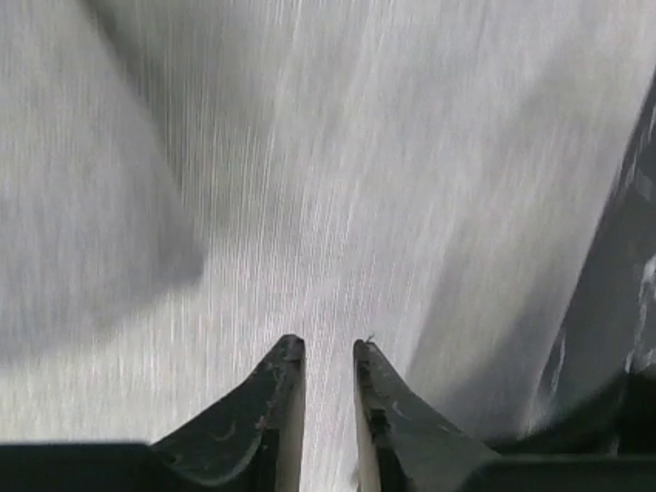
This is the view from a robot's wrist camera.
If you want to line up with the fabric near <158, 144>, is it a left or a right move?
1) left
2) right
1
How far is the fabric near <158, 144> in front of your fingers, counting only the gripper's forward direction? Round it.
0.04 metres
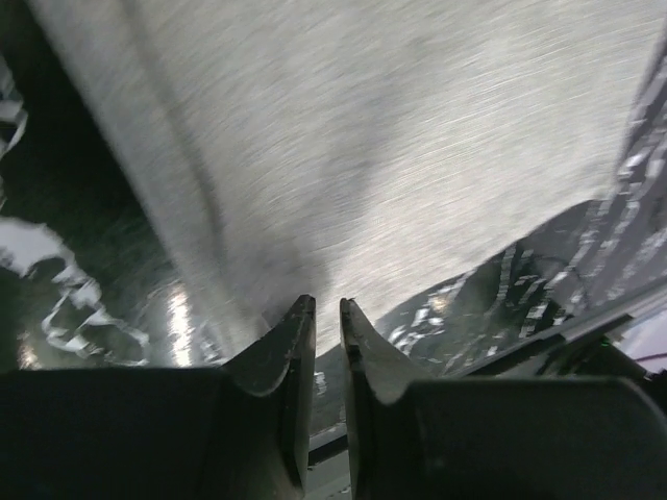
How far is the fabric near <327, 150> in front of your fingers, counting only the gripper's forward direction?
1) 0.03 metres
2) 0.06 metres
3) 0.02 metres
1
